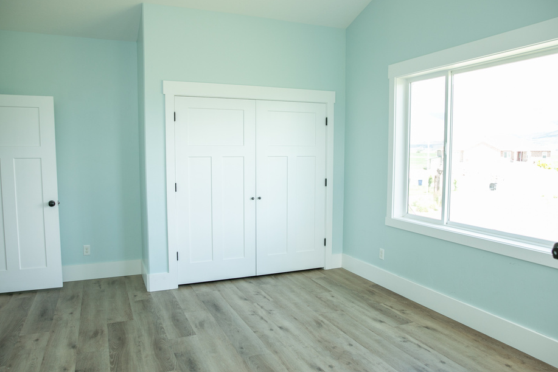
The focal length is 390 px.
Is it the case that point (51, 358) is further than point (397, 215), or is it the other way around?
point (397, 215)

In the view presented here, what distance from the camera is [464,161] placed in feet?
10.6

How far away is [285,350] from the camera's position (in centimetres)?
265

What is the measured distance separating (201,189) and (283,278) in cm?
132

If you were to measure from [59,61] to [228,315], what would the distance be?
3.12m

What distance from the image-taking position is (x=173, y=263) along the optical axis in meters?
3.89

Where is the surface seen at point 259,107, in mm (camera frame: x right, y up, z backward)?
(-207, 837, -4164)

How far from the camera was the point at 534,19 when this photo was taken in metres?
2.53

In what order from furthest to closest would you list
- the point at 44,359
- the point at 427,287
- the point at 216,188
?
the point at 216,188 > the point at 427,287 > the point at 44,359

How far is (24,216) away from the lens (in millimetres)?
3789

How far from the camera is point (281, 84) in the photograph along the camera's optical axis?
4.25 metres

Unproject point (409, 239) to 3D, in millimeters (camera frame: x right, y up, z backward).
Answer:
(1225, -504, -3639)

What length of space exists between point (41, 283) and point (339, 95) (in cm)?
374

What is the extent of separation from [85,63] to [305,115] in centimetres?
242

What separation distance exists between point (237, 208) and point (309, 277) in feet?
3.62

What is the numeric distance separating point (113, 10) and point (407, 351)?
12.6 feet

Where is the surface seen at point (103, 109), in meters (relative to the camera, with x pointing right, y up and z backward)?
(-1.90, 0.82, -4.24)

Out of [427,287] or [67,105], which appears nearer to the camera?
[427,287]

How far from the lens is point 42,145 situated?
3.77 metres

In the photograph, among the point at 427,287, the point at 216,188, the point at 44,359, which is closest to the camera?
the point at 44,359

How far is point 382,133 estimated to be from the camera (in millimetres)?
3953

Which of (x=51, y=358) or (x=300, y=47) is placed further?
(x=300, y=47)

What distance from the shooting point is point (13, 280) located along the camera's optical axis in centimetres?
377
